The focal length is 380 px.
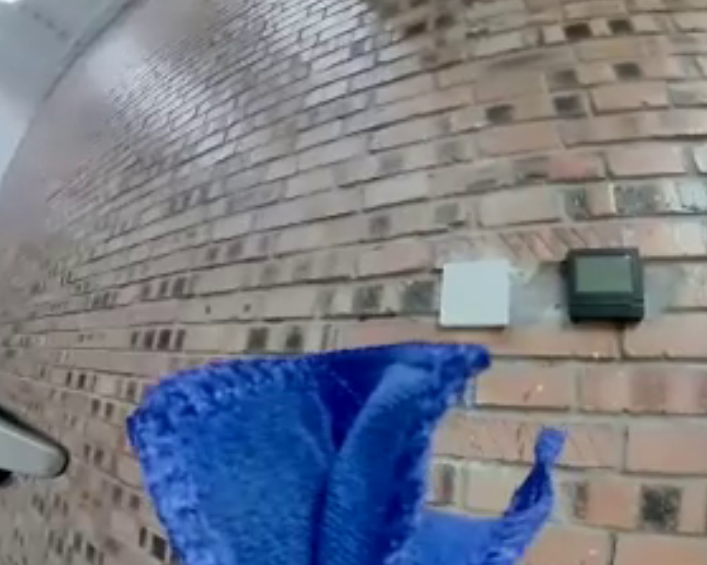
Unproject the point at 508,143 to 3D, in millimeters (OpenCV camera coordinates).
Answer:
(230, -214, 556)

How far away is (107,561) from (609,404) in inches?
40.05

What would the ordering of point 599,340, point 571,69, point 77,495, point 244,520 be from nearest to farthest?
point 244,520 → point 599,340 → point 571,69 → point 77,495

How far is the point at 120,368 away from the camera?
818 mm

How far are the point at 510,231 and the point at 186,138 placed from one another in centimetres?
94.1

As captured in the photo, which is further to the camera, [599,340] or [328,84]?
[328,84]

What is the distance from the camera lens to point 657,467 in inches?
12.50

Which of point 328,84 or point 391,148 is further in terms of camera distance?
point 328,84

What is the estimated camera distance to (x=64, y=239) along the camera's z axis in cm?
132.1

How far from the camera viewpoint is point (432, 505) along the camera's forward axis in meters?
0.411

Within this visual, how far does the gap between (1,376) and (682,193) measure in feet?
7.419

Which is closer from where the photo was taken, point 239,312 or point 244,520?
point 244,520

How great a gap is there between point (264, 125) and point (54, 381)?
99.6cm

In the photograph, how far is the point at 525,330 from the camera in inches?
17.54

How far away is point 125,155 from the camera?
4.127ft

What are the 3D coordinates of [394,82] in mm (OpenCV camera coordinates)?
(78, -388, 719)

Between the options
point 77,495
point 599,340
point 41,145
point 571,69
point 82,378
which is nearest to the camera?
point 599,340

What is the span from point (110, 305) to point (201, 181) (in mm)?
419

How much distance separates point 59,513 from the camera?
77.3 cm

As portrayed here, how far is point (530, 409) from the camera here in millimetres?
406

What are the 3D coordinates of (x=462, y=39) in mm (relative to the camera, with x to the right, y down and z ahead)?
(205, -470, 683)

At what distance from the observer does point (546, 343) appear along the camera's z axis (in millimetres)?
428

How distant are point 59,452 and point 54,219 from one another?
1761 mm
